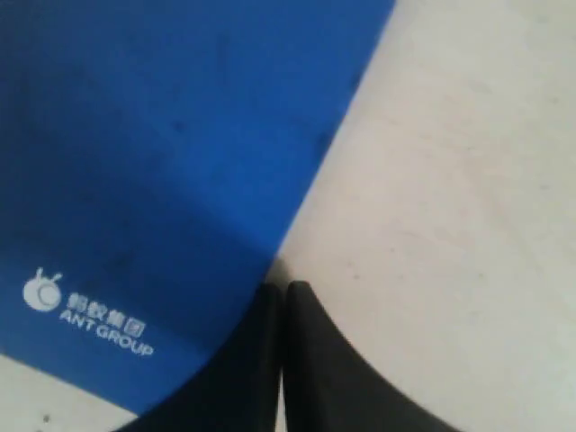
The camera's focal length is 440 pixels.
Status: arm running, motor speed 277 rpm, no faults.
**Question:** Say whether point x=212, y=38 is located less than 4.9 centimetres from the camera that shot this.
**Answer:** no

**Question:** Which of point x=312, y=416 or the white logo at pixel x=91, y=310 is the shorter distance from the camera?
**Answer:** point x=312, y=416

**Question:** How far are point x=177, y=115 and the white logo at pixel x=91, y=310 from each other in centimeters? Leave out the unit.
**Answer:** 5.4

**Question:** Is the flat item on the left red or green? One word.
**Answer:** Blue

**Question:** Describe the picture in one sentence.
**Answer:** A flat blue item with a white Ant Group logo lies on a pale, marked surface, with a dark gripper tip in front.

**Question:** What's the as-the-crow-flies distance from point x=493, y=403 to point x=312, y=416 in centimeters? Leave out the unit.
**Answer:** 8.7

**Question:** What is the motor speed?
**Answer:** The motor speed is 277 rpm.

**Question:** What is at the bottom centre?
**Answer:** It looks like the dark, pointed tip of the gripper.

